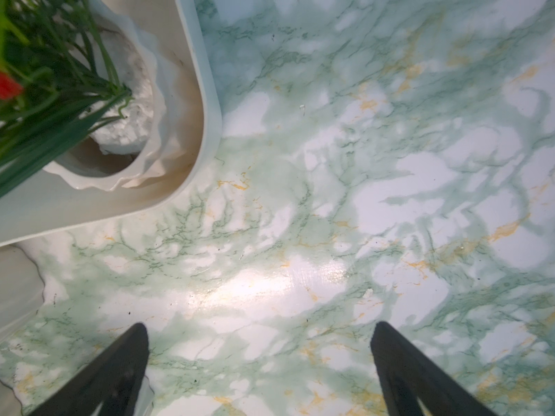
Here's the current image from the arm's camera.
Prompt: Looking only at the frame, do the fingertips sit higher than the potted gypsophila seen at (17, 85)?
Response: No.

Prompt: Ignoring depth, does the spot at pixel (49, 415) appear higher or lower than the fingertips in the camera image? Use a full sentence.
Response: The spot at pixel (49, 415) is lower in the camera image.

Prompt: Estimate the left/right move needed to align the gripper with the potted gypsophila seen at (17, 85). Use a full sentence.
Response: In the left-right direction, the potted gypsophila seen at (17, 85) is displaced from the claw by 6.7 centimetres left.

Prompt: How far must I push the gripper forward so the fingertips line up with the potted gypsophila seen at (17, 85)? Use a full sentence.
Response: Moving straight along its axis, the tool tip reaches the level of the potted gypsophila seen at (17, 85) after 0.8 centimetres.

